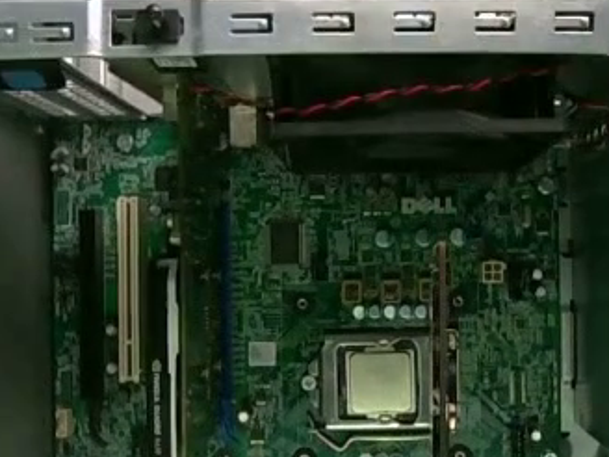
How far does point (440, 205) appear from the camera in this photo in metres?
0.352

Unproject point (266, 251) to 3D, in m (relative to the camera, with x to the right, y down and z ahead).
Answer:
(-0.018, 0.011, 0.359)

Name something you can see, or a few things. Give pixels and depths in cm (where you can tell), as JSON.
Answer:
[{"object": "processor socket", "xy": [375, 379], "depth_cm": 34.6}, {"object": "ram", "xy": [440, 365]}]

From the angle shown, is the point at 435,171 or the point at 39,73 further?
the point at 435,171

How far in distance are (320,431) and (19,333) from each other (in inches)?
5.57

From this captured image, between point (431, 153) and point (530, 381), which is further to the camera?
point (530, 381)

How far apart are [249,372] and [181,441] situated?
0.074 meters

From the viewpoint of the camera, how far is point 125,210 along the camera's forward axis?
1.153 feet

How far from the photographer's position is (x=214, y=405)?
13.00 inches

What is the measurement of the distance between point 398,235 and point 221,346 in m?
0.098

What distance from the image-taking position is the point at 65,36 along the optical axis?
210 mm

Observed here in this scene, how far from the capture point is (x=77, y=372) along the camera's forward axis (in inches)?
14.30

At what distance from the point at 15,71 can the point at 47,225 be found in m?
0.145

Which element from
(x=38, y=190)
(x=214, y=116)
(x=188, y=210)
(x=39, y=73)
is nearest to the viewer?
(x=39, y=73)

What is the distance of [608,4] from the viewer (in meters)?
0.196

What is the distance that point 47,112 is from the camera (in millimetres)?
349

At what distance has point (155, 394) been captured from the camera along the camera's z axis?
29.0 centimetres

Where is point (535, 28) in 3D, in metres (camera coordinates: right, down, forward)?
(0.063, -0.055, 0.198)
